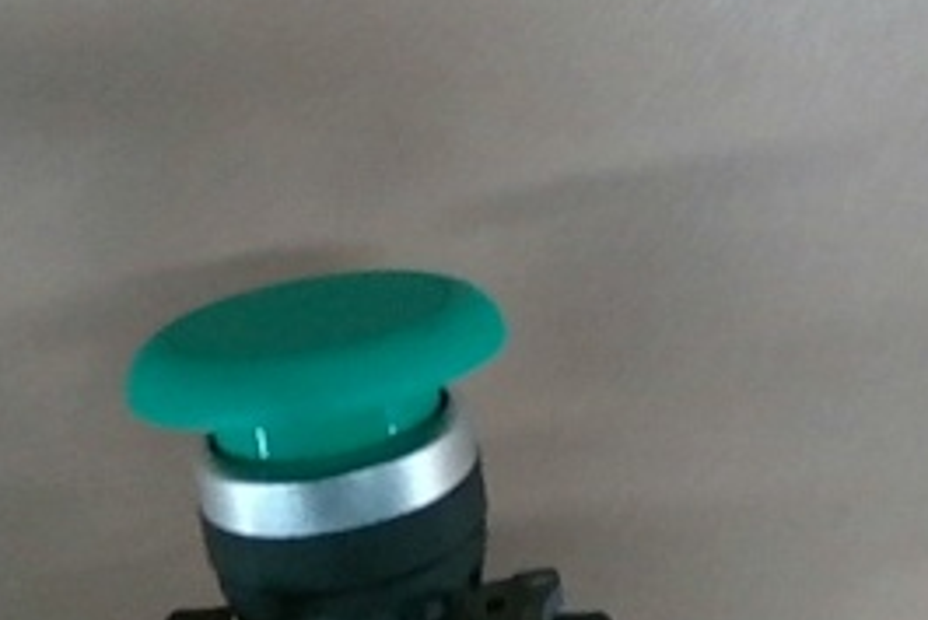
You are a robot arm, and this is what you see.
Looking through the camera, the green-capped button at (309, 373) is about 13.3 centimeters away.
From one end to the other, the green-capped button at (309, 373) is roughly 3.8 centimeters.
